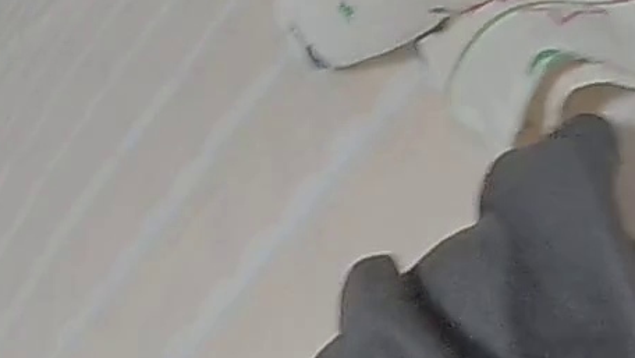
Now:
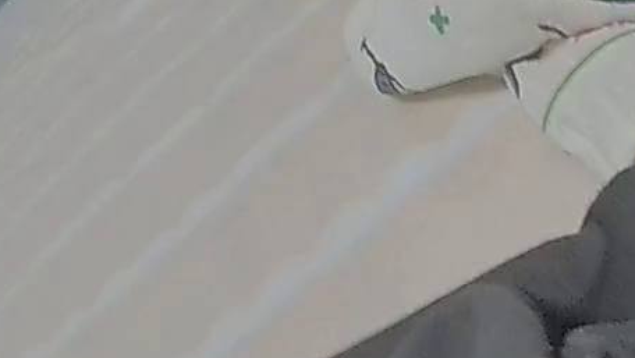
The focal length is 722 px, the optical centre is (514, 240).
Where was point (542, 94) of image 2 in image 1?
[443, 69]
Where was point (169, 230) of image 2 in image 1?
[160, 204]
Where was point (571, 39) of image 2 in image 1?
[463, 16]
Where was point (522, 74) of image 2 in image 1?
[428, 47]
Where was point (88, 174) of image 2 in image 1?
[87, 150]
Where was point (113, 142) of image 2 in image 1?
[104, 117]
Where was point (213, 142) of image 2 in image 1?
[187, 116]
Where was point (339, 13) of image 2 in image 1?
out of view
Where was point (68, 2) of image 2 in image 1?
out of view
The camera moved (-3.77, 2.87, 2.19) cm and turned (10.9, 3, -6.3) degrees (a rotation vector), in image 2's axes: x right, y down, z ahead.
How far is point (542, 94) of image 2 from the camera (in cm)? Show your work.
Match in image 1: (443, 69)
Lens distortion: small
Corrected for the turn = (443, 69) rotated by (-10.9, -3, 6.3) degrees = (418, 200)
Parallax in x = 418 − 542 = -124 px
Pixels from centre = 418 − 514 = -96 px
Depth = (focal length × move right − pixels from centre × move ahead) / parallax = (722 × (-3.77) − (-96) × 2.19) / (-124) = (-2721.94 − (-210.24)) / (-124) = -2511.7 / (-124) = 20.3 cm
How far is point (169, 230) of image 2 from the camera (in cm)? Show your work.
Match in image 1: (160, 204)
Lens distortion: too large to triangulate
Depth ≈ 29.1 cm
